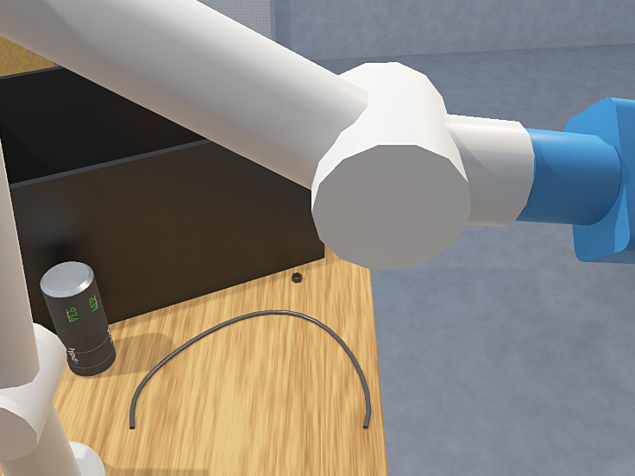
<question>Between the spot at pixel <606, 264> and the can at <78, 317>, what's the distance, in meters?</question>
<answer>2.045 metres</answer>
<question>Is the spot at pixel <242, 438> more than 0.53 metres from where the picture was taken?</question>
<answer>yes</answer>
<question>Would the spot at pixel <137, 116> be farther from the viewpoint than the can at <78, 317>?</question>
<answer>yes</answer>
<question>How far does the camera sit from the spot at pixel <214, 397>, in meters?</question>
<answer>0.750 metres</answer>
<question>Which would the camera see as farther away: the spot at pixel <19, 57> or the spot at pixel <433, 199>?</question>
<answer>the spot at pixel <19, 57></answer>
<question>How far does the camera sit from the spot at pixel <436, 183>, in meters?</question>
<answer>0.313 metres</answer>
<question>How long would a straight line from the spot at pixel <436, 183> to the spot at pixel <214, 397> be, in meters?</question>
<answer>0.510 metres</answer>
